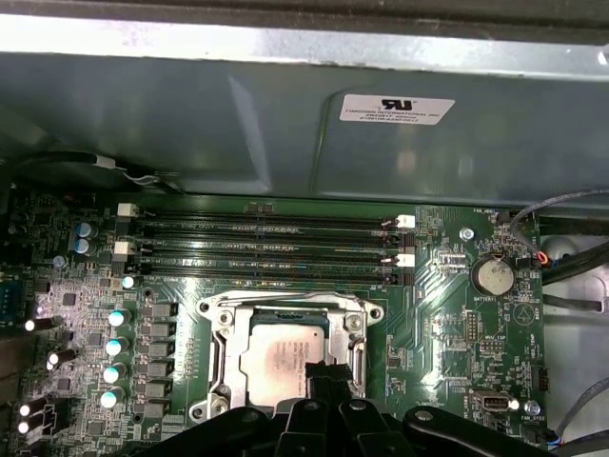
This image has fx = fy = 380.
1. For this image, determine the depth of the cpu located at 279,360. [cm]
19.7 cm
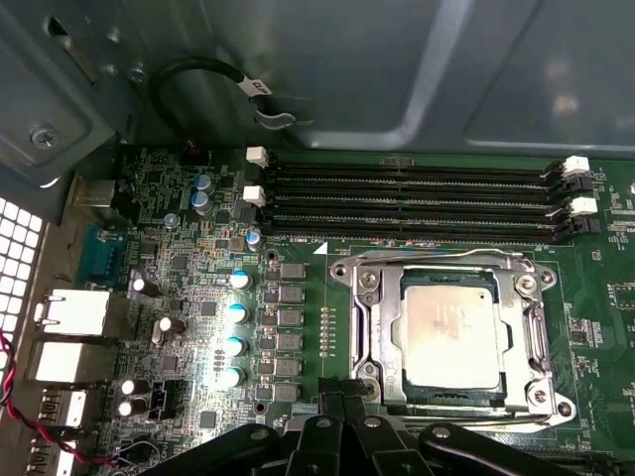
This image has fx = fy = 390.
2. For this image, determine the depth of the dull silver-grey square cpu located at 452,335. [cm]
16.4 cm
